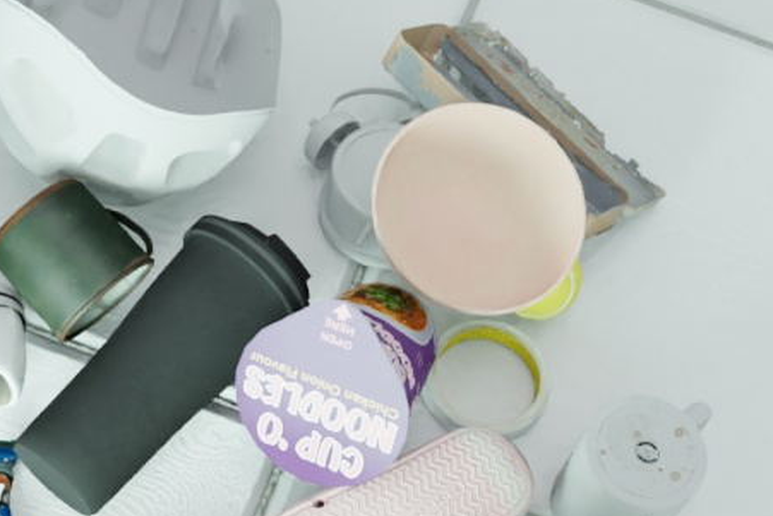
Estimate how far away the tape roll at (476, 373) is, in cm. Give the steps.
Opposite edges: (420, 397), (546, 397)
Real size ~ 9.2 cm
Size in pixels = 546 - 420 = 126 px
Focal length ~ 1570 px
Depth = focal length * real size / size in pixels = 1570 * 9.2 / 126 = 114.6 cm
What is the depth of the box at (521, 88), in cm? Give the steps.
Opposite edges: (405, 29), (643, 208)
Real size ~ 23.2 cm
Size in pixels = sqrt((643 - 405)**2 + (208 - 29)**2) = 298 px
Depth = focal length * real size / size in pixels = 1570 * 23.2 / 298 = 122.2 cm
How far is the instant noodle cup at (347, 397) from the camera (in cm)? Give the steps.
Opposite edges: (357, 285), (357, 485)
Real size ~ 13.6 cm
Size in pixels = 485 - 285 = 200 px
Depth = focal length * real size / size in pixels = 1570 * 13.6 / 200 = 106.8 cm
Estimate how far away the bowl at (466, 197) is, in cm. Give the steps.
Opposite edges: (371, 211), (586, 211)
Real size ~ 15.2 cm
Size in pixels = 586 - 371 = 215 px
Depth = focal length * real size / size in pixels = 1570 * 15.2 / 215 = 111.0 cm
